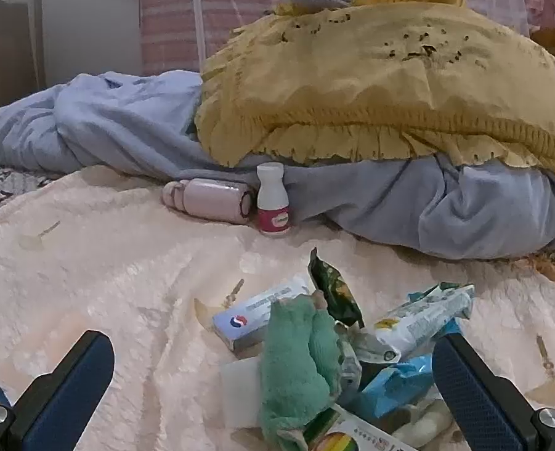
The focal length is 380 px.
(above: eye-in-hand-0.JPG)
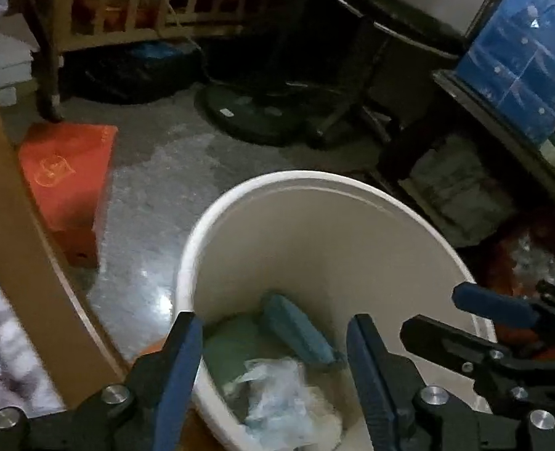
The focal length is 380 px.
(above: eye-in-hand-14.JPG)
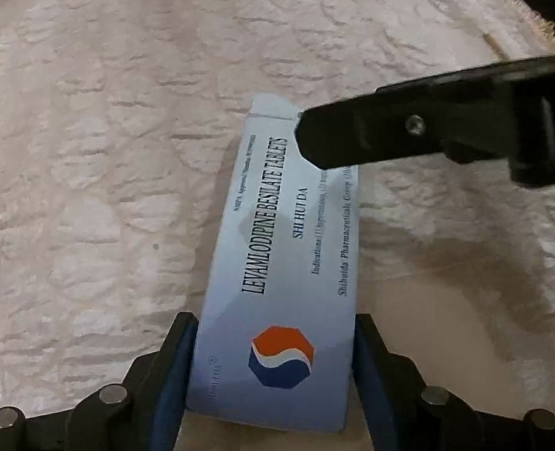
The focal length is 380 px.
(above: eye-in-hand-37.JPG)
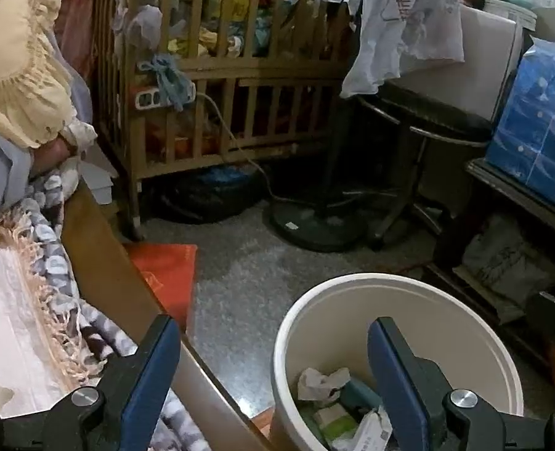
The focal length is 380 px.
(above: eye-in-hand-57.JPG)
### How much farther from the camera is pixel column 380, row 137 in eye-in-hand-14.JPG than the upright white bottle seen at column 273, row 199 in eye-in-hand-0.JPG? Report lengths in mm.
675

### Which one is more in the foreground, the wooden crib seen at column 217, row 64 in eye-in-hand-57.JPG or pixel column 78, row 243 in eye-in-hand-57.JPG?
pixel column 78, row 243 in eye-in-hand-57.JPG

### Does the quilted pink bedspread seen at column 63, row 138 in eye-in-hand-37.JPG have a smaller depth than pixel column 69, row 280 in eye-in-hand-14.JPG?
yep

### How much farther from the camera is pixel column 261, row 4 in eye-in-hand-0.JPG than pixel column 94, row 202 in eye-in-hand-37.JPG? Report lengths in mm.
1237

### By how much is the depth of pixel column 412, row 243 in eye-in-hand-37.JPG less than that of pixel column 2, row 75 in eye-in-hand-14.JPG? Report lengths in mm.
591

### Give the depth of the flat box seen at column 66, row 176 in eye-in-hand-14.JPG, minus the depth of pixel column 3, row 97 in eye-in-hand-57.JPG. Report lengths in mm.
311

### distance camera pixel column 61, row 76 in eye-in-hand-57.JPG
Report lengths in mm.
454

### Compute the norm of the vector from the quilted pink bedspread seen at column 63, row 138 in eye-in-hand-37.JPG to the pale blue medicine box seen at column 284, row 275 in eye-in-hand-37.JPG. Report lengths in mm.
118

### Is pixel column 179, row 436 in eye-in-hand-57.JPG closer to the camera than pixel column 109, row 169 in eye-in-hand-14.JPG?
yep

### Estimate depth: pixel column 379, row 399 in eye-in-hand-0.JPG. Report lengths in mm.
260

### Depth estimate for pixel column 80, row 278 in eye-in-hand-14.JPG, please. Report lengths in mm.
668

